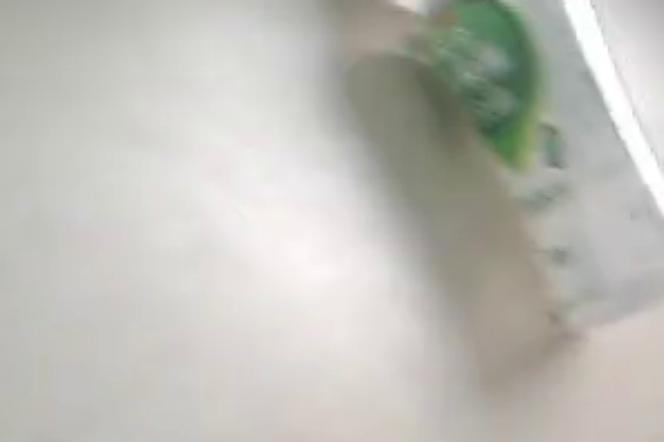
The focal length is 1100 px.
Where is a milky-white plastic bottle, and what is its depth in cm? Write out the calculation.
Position in the image: (519, 50)
Edges: (472, 119), (606, 52)
Apparent size = √((606 − 472)² + (119 − 52)²) = 150 px
Physical size ≈ 5.6 cm
Depth = focal length × physical size ÷ apparent size = 1100 × 5.6 ÷ 150 = 41.1 cm
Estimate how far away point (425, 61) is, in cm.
44.0
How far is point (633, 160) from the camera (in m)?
0.41
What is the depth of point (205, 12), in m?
0.35
